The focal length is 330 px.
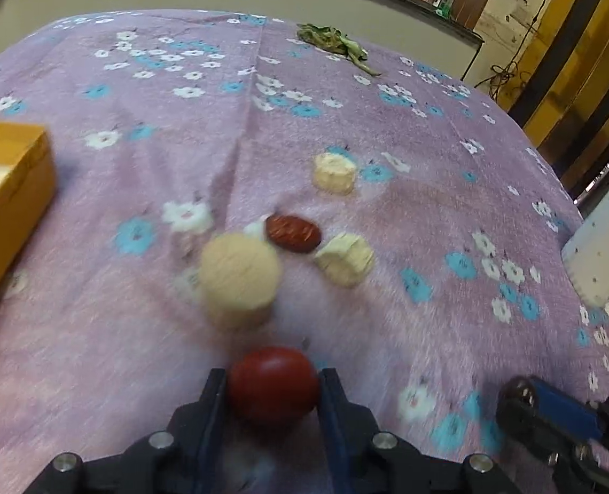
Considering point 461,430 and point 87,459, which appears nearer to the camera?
point 87,459

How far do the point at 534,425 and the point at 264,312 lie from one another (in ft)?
0.429

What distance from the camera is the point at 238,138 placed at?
21.2 cm

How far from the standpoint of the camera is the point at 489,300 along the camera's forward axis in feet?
0.643

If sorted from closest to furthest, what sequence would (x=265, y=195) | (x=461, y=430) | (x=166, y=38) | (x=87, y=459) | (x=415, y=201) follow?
(x=87, y=459), (x=461, y=430), (x=265, y=195), (x=415, y=201), (x=166, y=38)

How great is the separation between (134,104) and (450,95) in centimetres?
47.0

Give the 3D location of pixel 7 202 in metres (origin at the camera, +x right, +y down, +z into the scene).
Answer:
(-0.136, -0.027, 0.105)

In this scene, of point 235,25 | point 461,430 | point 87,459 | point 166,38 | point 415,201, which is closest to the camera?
point 87,459

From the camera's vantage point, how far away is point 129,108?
0.712ft

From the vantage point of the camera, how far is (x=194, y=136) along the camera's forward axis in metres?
0.205

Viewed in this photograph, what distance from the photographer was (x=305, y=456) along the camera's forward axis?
0.355ft

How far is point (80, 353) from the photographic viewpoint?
0.107m

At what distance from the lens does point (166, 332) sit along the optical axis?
0.124 m

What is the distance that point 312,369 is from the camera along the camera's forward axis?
107mm

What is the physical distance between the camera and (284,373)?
10.0cm

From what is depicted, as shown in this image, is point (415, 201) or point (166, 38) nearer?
point (415, 201)

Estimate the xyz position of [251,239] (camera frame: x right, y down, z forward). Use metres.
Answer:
(-0.022, -0.003, 0.135)

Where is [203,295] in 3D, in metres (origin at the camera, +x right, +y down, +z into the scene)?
(-0.038, 0.018, 0.118)

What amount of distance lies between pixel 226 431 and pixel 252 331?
45mm

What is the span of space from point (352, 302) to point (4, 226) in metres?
0.176

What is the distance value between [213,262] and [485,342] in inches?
6.40

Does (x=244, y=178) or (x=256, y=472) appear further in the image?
(x=244, y=178)

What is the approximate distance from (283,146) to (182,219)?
0.340 feet
